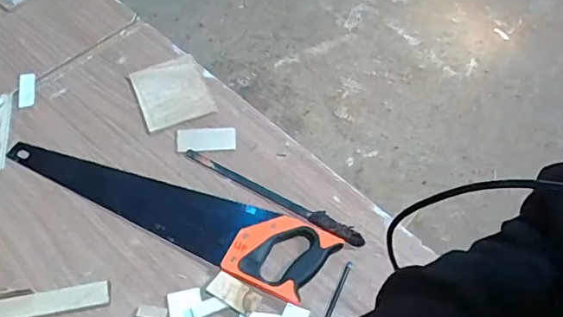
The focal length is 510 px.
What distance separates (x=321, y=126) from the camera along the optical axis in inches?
69.98

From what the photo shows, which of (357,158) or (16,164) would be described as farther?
(357,158)

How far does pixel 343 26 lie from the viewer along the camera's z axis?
2.043 metres

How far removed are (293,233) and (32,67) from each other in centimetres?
56.5

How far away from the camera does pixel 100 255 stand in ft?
2.448

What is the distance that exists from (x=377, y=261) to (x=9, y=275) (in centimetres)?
51.5

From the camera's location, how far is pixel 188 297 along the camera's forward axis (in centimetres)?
71.2

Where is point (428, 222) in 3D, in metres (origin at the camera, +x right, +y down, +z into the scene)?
(0.471, 0.203, 1.610)

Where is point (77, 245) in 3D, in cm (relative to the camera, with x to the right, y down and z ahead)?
(-29.1, 12.4, 75.4)

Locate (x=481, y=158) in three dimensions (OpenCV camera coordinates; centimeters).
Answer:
(70.1, -0.1, 174.3)

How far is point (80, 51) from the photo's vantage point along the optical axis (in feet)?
3.143

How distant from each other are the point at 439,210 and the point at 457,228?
0.269 ft

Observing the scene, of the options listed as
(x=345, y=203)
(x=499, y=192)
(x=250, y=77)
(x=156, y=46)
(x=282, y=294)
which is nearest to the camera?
(x=282, y=294)

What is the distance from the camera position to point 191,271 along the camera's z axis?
2.418 feet

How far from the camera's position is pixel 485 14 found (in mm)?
2144

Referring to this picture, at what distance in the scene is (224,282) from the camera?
71.6cm

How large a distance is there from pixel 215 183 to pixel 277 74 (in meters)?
1.139

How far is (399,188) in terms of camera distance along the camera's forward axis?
1.663 metres

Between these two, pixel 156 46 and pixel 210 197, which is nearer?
pixel 210 197

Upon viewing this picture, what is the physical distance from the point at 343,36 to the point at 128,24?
1.181m

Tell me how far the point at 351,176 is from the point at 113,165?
39.55 inches

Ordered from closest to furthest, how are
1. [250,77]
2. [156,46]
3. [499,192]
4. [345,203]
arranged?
[345,203] → [156,46] → [499,192] → [250,77]

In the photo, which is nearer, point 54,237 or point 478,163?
point 54,237
